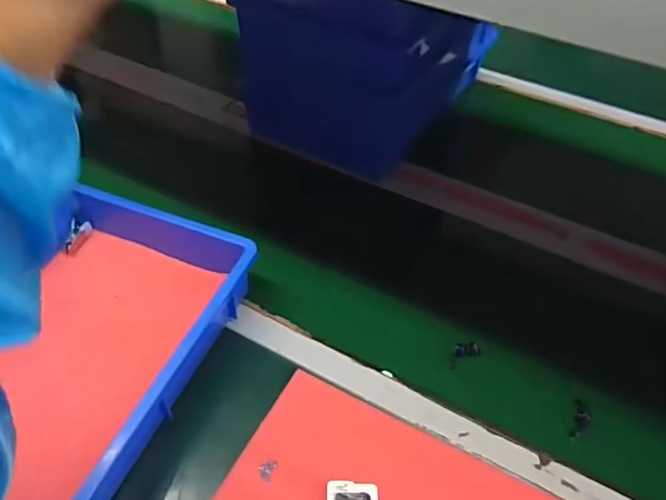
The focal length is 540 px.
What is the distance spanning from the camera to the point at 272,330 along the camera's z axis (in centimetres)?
66.1

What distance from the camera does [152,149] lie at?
1.072 metres

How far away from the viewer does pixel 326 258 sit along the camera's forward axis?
1.140 metres

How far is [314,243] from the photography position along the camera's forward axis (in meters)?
1.133

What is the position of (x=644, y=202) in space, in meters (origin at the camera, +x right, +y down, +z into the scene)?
(0.654, -0.093, 1.175)

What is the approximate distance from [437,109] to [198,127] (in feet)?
1.430

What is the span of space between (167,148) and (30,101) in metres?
0.853

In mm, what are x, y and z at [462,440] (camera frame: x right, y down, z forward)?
(142, 210, 572)

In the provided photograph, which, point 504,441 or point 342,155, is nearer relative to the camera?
point 504,441

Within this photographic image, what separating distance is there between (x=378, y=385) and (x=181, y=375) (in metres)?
0.223

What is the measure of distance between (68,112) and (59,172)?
0.030 meters

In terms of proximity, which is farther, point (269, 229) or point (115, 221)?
point (269, 229)

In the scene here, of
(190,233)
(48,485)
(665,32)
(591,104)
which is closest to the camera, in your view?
(665,32)

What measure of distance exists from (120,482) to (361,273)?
69.7cm

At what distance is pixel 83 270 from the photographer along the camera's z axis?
0.688 metres

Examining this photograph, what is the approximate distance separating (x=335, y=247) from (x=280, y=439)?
0.620 metres

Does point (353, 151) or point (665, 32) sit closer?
point (665, 32)

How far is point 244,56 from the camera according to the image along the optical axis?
878mm

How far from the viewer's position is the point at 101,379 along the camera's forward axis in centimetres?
59.7

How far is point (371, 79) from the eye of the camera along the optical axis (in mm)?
894

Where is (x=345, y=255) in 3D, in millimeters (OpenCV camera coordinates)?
(24, 16, 1128)

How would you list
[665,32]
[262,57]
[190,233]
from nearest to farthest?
[665,32], [190,233], [262,57]

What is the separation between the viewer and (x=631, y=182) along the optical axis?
1181 mm
